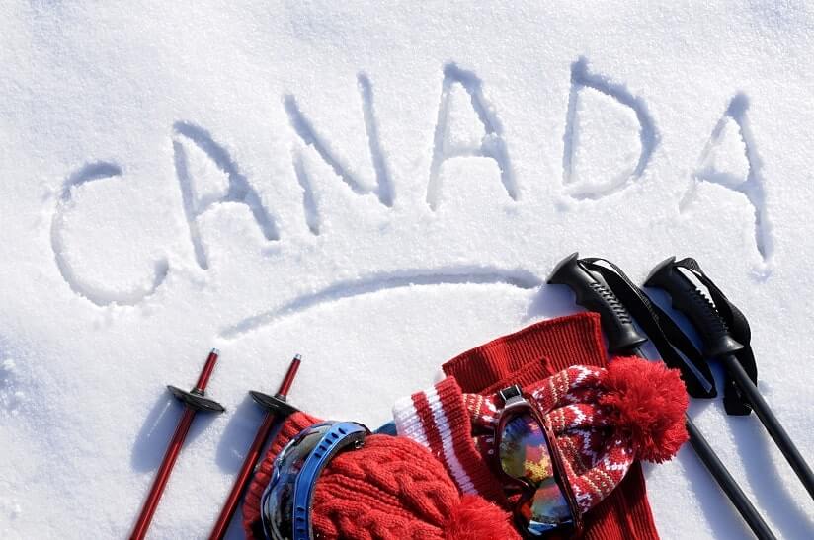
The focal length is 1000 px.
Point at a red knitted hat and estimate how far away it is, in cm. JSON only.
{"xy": [573, 416], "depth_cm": 110.9}
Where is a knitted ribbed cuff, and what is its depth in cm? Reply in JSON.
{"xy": [447, 436], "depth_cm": 109.9}
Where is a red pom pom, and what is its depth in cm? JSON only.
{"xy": [647, 406], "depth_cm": 108.4}
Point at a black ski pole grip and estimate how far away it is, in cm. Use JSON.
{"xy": [599, 303], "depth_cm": 117.1}
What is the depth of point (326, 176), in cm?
121.0
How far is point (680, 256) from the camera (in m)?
1.218
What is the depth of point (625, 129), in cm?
124.3
